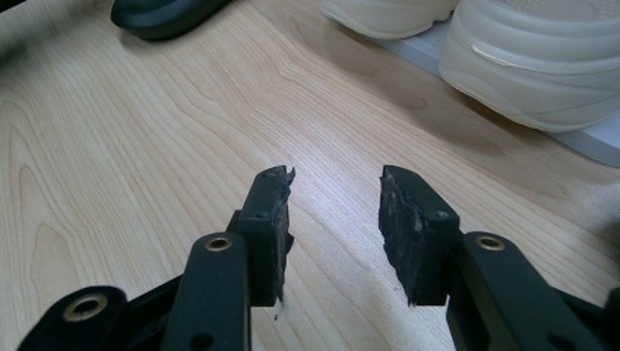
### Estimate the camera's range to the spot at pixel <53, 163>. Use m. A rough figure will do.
Roughly 0.22 metres

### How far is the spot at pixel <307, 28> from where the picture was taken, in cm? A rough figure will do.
Roughly 25 centimetres

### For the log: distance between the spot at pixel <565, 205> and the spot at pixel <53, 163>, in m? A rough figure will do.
Roughly 0.30 metres

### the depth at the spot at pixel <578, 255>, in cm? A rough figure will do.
Roughly 14 centimetres

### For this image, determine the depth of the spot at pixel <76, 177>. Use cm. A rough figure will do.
Roughly 21 centimetres

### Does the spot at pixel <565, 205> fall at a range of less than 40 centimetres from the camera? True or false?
True

